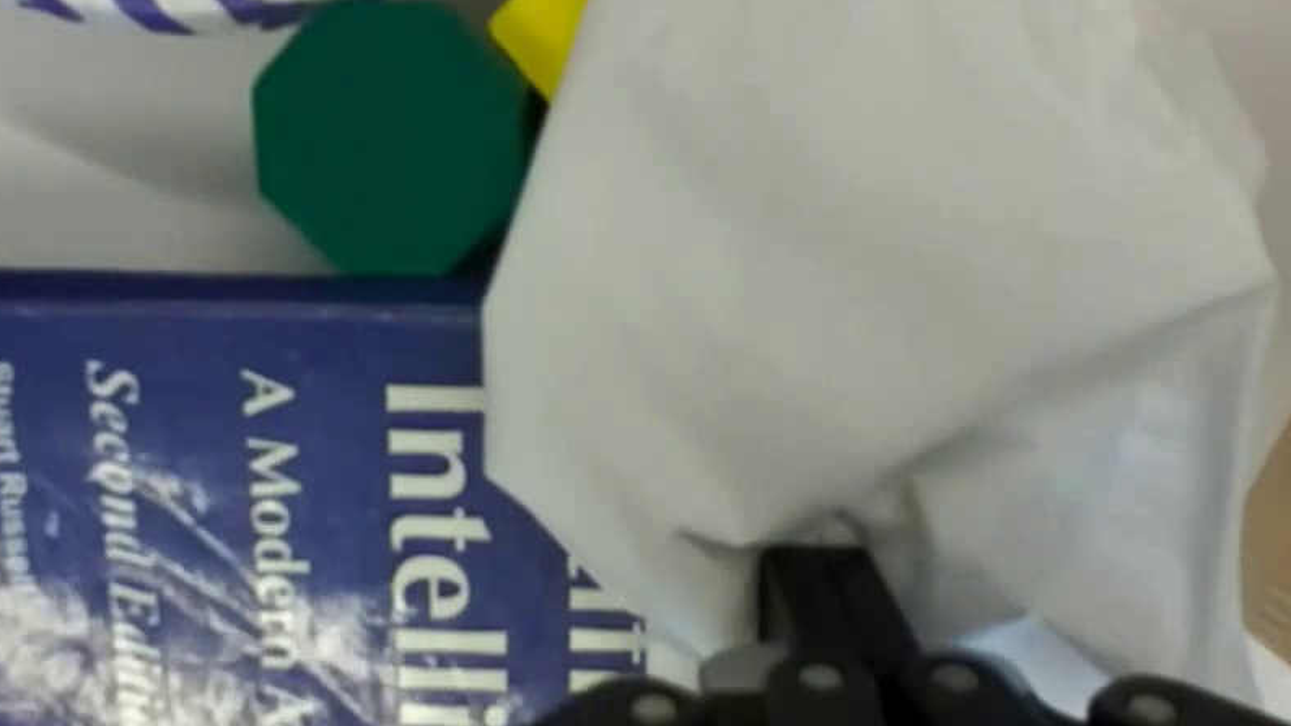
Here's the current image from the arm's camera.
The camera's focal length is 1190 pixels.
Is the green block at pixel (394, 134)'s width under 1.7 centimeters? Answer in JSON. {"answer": false}
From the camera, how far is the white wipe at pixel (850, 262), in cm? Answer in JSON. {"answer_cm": 14.8}
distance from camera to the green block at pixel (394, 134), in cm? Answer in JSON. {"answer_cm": 16.3}
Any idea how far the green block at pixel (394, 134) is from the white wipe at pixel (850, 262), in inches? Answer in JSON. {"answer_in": 2.5}
